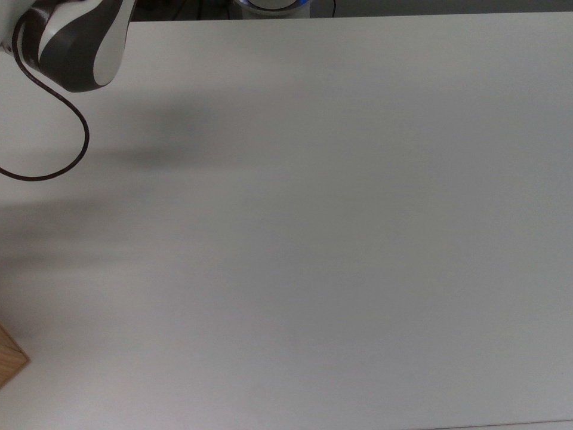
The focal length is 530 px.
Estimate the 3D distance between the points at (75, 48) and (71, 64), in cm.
1.8
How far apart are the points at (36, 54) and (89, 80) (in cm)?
6.0
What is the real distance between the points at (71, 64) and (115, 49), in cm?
5.4
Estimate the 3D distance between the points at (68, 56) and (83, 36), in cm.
2.7
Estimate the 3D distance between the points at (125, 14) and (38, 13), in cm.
9.2
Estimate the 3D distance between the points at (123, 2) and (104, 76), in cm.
8.9
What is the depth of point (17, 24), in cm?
58.5
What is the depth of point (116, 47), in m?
0.620
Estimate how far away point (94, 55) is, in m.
0.597
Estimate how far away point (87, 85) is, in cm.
62.4
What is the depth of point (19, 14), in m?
0.582
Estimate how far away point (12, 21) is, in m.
0.585
